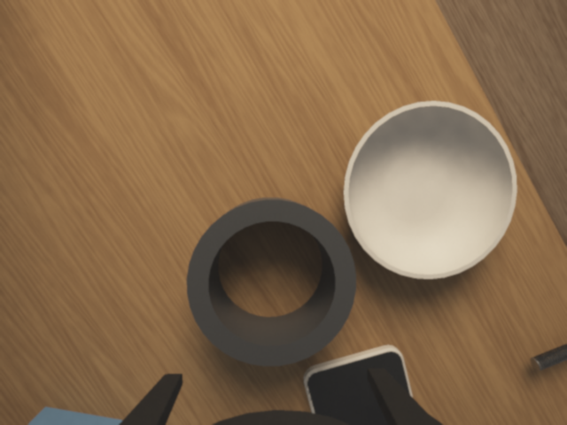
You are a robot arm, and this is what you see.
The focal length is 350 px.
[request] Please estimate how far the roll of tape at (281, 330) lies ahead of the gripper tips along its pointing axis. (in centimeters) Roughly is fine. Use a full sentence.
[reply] Moving straight along its axis, the tool tip reaches the level of the roll of tape after 10 cm.
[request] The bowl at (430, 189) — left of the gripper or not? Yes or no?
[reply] no
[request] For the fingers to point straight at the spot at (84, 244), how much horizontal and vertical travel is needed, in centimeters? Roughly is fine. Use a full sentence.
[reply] To line the gripper up with the spot at (84, 244), it should move 13 cm left and 3 cm up.
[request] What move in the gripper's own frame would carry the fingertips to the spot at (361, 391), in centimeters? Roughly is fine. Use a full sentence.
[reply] Your fingertips get to the spot at (361, 391) if you move the hand 6 cm right, 8 cm down and 12 cm forward.
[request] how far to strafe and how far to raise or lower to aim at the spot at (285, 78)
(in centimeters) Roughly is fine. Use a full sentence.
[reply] Centering the claw on the spot at (285, 78) means moving it 1 cm right and 14 cm up.
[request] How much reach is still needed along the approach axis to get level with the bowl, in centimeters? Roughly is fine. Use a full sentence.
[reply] The axial distance from the jaws to the bowl is 13 cm.
